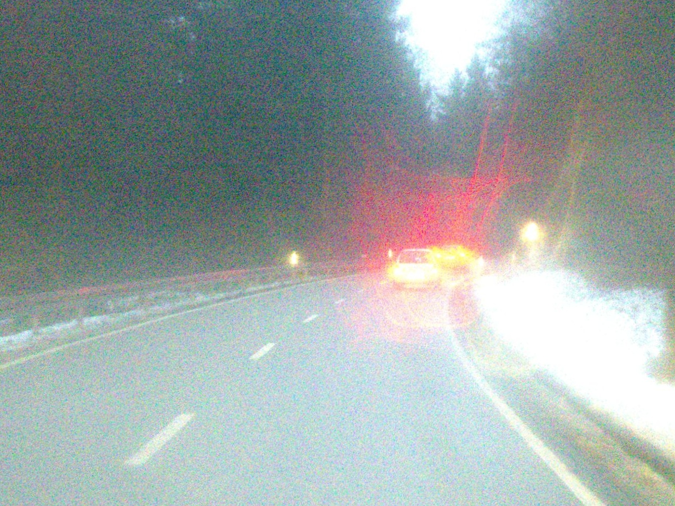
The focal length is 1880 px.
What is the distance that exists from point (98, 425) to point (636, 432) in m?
4.54

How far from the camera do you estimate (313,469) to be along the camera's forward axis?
1316 centimetres

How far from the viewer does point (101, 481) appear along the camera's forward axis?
498 inches

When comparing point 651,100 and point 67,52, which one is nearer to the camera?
point 651,100

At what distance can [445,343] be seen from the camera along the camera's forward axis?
85.4 feet

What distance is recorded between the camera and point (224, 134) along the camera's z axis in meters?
79.6

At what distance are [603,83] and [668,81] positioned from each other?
1.62m

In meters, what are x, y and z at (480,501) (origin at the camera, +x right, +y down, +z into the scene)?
(0.88, 1.52, 11.56)

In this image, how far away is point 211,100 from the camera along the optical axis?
7980cm

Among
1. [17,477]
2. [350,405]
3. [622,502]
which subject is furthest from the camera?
[350,405]

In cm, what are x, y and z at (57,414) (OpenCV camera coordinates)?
(-261, 149, 1748)

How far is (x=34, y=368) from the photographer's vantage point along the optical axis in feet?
79.1

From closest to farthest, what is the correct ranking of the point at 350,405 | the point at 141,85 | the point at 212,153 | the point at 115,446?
the point at 115,446, the point at 350,405, the point at 141,85, the point at 212,153

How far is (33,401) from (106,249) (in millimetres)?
43031

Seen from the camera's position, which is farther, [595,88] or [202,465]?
[595,88]

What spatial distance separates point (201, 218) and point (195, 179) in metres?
1.81

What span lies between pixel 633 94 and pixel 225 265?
35672 millimetres

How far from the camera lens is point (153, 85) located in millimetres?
58460

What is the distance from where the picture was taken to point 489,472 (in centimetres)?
1289

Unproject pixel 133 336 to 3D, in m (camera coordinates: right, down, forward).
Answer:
(-3.51, 1.42, 32.17)

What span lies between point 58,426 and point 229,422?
1738 millimetres

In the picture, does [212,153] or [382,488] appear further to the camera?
[212,153]

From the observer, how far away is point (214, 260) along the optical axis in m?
78.8
